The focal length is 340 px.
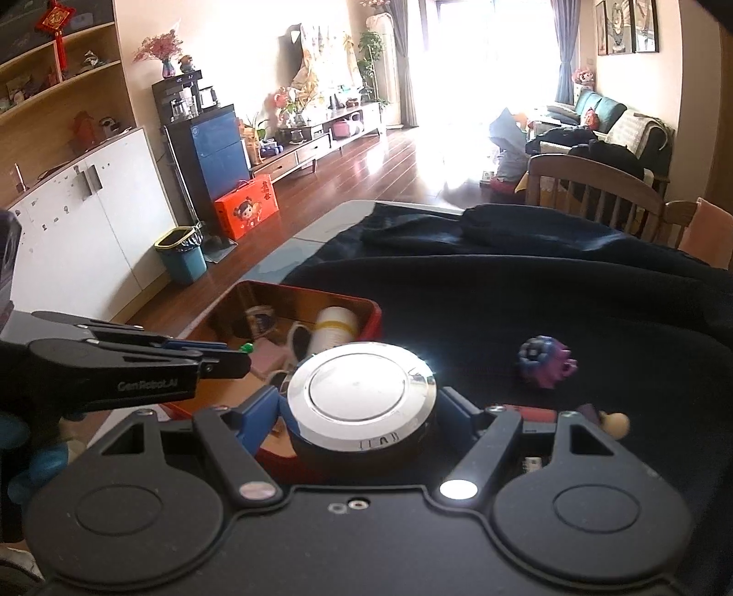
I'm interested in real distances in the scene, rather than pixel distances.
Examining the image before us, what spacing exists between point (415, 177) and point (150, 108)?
87.76 inches

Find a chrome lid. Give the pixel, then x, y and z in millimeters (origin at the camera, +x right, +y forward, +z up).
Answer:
(360, 394), at (0, 128, -31)

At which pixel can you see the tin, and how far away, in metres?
(374,314), 0.330 metres

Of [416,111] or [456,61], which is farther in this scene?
[416,111]

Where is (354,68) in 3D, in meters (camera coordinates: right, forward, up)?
(-0.071, 3.388, 2.980)

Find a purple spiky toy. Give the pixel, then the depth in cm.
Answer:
(545,360), 28.1 cm

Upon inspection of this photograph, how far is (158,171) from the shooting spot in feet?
5.866

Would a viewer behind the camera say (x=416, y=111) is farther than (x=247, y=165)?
Yes

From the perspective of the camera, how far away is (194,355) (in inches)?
6.52

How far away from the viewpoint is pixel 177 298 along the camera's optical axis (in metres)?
1.774

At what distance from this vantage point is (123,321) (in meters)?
1.648

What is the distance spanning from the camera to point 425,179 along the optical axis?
282.2 centimetres

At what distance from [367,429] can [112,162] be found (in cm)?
195.8

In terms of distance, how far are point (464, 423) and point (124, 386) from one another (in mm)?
132

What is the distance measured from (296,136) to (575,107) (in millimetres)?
3360

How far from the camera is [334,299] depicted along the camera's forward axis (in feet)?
1.174

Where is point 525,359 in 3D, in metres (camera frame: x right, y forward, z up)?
(0.158, 0.298, -0.044)

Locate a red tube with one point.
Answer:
(527, 411)

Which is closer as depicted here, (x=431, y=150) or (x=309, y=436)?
(x=309, y=436)

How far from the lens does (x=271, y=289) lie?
0.387 m

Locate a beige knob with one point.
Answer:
(616, 424)

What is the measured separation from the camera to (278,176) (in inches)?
102.86
